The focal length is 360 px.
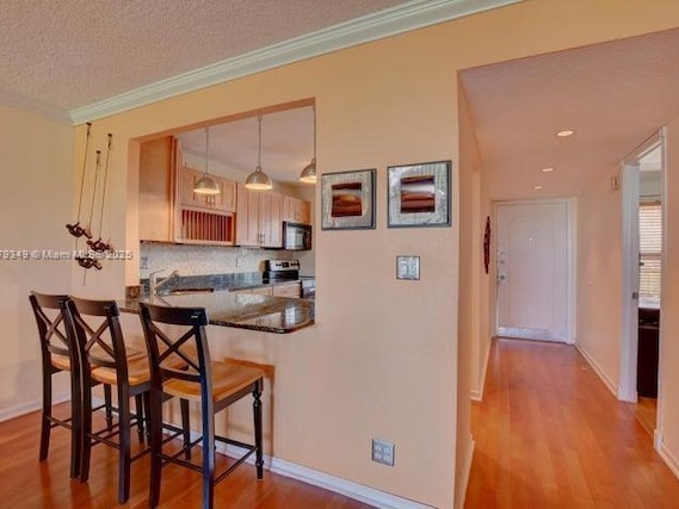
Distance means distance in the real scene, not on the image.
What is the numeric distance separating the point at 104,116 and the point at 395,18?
7.95ft

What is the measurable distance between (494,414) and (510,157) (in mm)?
2097

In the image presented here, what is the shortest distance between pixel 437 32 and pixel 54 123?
307 cm

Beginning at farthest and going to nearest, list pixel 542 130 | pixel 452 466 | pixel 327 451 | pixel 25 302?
pixel 25 302 > pixel 542 130 > pixel 327 451 > pixel 452 466

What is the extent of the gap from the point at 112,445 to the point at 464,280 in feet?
6.47

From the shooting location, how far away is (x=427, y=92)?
1657 millimetres

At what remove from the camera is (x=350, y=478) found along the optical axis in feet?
6.15

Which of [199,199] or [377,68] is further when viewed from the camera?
[199,199]

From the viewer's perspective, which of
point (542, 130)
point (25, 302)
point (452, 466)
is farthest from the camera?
point (25, 302)

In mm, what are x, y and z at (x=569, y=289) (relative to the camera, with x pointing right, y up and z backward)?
(3289, -494, -5029)

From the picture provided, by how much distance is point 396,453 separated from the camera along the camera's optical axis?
1.75 m

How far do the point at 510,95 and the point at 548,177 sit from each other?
2.27 m

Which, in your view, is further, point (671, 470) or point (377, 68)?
point (671, 470)

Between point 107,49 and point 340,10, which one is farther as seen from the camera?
point 107,49

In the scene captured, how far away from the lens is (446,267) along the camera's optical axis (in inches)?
63.8

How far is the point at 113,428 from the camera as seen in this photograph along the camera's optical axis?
236cm

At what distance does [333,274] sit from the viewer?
1.91 meters

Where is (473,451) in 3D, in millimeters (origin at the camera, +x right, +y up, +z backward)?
(870, -1277, -2307)

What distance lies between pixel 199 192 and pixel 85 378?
74.7 inches

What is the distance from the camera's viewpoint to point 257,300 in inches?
102

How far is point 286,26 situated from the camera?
1.82 metres

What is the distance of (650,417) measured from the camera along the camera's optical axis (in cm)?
276

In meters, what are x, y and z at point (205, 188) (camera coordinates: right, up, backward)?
(-1.19, 0.59, -3.26)
